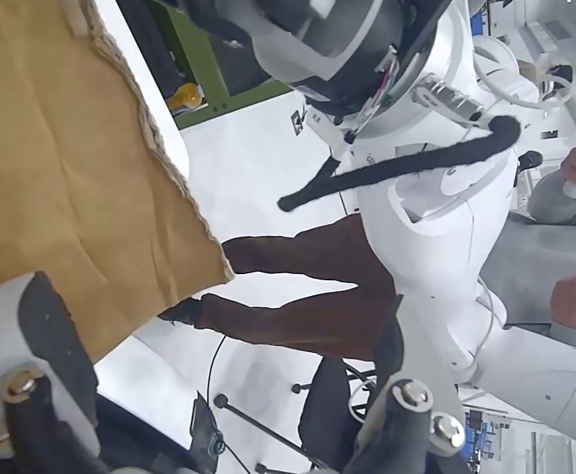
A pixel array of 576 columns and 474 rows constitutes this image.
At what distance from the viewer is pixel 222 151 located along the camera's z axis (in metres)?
1.534

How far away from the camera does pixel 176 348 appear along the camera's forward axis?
1.186 m

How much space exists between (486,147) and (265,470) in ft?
6.493

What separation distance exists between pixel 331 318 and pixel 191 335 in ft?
2.320

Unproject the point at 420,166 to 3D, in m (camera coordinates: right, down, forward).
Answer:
(0.043, -0.023, 0.120)

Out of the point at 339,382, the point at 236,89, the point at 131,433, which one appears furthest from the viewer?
the point at 339,382

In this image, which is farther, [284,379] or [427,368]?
[284,379]

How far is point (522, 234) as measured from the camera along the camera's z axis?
0.738 meters

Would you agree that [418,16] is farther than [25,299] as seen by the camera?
Yes

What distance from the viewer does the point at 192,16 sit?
104 millimetres

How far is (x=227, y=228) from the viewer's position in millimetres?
1484

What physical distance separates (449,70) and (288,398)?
1972 millimetres

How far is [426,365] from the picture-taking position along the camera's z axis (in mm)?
97

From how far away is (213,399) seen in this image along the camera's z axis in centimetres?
137.2

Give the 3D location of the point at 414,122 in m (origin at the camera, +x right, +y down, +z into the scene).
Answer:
(0.063, -0.057, 0.187)

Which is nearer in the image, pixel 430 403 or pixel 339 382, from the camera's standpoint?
pixel 430 403

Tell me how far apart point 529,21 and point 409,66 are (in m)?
6.334

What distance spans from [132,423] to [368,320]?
0.564m

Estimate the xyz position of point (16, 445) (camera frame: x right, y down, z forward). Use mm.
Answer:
(-57, 44, 55)

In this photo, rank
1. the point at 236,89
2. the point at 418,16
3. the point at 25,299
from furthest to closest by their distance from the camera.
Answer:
1. the point at 236,89
2. the point at 418,16
3. the point at 25,299

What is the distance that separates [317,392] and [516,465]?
395.4cm

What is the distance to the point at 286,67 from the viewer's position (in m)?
0.148

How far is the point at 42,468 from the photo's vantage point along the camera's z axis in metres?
0.052
